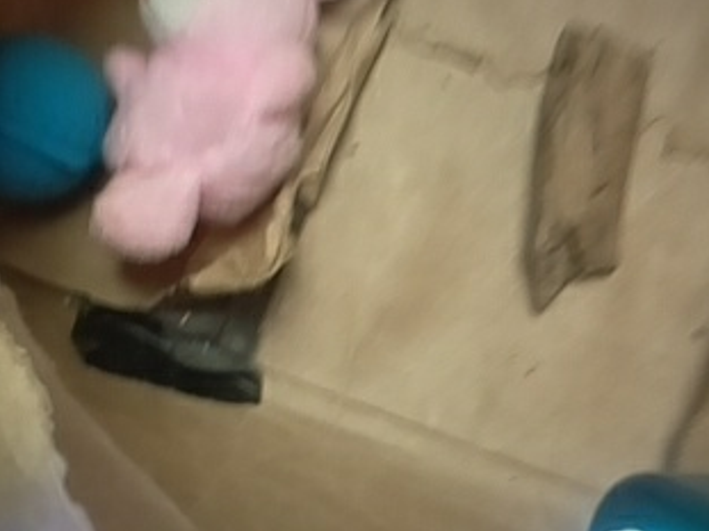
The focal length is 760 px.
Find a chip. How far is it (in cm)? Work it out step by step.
Location: (587, 167)
Opposite edges: (559, 292), (603, 33)
Size in the image = √((603 - 559)² + (292 - 33)²) = 263 px
True size ≈ 6.1 cm
Depth = focal length × true size / size in the image = 760 × 6.1 / 263 = 17.6 cm
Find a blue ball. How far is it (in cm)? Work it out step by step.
Location: (23, 119)
Opposite edges: (7, 200), (37, 34)
Size in the image = √((37 - 7)² + (200 - 34)²) = 169 px
True size ≈ 3.9 cm
Depth = focal length × true size / size in the image = 760 × 3.9 / 169 = 17.5 cm
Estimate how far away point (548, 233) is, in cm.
16.6
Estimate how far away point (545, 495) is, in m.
0.171
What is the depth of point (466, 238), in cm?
18.0
